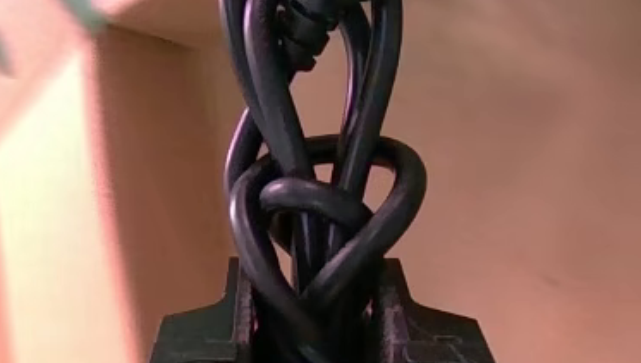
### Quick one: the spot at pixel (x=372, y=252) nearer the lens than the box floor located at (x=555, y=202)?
yes

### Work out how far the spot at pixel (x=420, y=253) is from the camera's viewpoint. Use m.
Roughly 0.25 m.

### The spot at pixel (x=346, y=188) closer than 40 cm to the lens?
yes

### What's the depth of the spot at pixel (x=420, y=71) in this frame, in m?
It's about 0.25 m away.

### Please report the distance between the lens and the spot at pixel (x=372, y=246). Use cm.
Around 15 cm.

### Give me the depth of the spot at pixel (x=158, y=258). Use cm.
Estimated at 26 cm.

